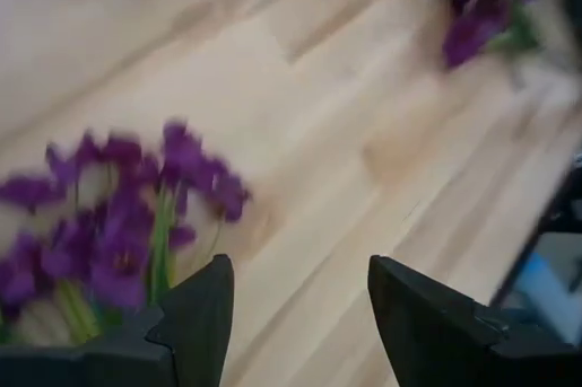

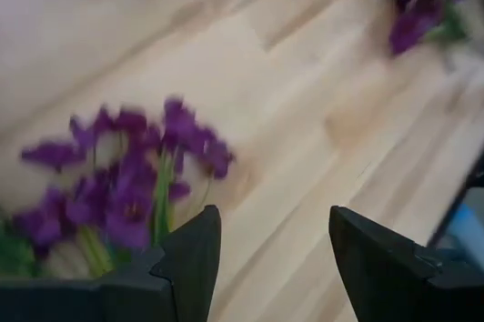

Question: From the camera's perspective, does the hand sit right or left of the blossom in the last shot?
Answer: right

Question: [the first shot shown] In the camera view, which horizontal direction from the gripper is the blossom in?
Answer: left

